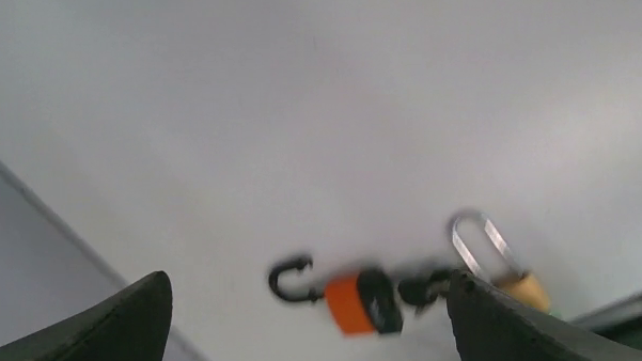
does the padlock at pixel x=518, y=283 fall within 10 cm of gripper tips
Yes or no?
No
